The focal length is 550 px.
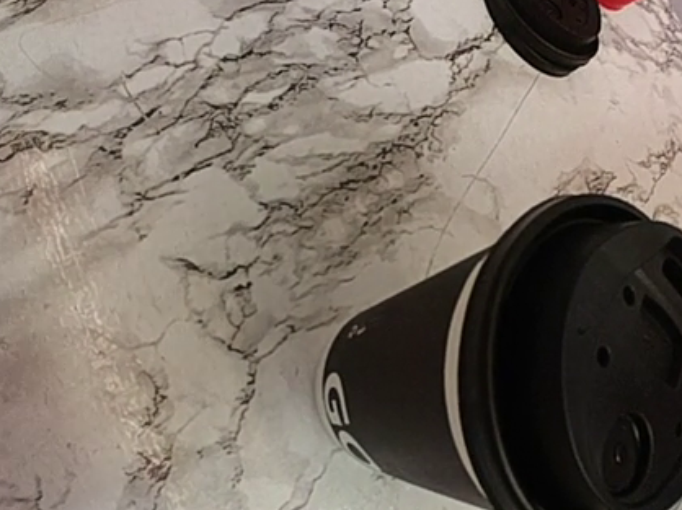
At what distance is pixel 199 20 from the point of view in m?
0.217

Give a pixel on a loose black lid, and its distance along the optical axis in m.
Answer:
[542,8], 0.297 m

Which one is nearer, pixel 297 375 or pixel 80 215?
pixel 80 215

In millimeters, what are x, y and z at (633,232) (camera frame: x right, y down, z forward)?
(64, -6, 109)

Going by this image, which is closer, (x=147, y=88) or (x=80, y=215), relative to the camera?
(x=80, y=215)

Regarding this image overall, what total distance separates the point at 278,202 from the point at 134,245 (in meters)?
0.059

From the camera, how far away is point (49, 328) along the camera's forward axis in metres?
0.164

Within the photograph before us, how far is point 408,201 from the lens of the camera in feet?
0.805

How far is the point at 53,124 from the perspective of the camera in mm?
179

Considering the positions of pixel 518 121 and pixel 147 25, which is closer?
pixel 147 25

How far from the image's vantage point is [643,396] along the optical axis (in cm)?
10.6

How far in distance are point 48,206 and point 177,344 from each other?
0.066m

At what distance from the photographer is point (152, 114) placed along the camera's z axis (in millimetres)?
198

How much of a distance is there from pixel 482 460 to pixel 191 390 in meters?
0.113

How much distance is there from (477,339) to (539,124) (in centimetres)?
24.1

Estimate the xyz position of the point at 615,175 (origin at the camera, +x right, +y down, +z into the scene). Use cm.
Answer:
(18.3, -5.7, 33.7)

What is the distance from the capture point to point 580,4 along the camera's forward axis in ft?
1.043

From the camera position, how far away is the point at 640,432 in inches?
4.17
